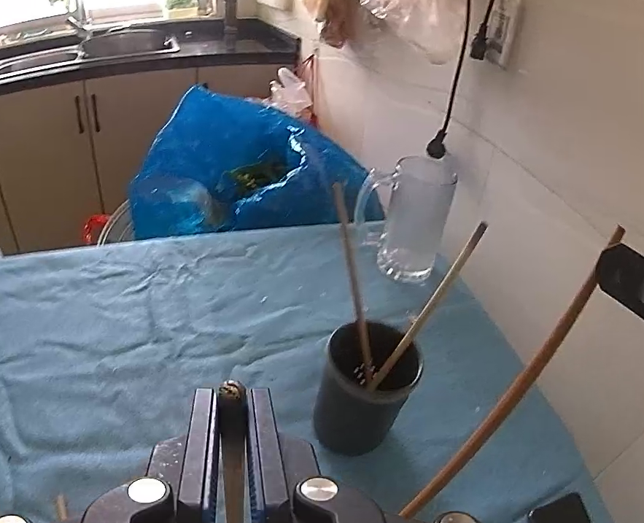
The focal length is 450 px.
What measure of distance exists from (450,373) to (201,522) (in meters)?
0.460

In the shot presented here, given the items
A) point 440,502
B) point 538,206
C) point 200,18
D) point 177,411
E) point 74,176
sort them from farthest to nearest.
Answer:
point 200,18
point 74,176
point 538,206
point 177,411
point 440,502

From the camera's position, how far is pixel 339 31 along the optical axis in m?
1.028

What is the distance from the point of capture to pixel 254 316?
0.516 m

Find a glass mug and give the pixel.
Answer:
[420,222]

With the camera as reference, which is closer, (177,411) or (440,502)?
(440,502)

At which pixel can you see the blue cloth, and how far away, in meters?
[106,324], 0.466 meters

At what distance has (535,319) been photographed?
635mm

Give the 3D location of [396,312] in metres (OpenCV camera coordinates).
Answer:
(0.095, 0.063, 0.558)

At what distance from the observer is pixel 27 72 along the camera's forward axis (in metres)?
1.155

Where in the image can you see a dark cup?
(365, 404)

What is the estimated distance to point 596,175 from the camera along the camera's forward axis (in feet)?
1.634

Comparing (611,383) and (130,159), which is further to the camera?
(130,159)

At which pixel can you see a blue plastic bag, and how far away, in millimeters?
[245,178], 915 millimeters

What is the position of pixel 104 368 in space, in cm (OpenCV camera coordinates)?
(-22.3, 11.2, 41.6)

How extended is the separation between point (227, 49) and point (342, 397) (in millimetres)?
1380

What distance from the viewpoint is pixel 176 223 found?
78.7cm

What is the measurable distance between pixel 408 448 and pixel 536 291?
14.15 inches

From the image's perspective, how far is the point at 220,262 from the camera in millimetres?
582

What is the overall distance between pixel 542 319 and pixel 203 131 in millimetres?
672

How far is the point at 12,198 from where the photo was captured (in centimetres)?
131.7
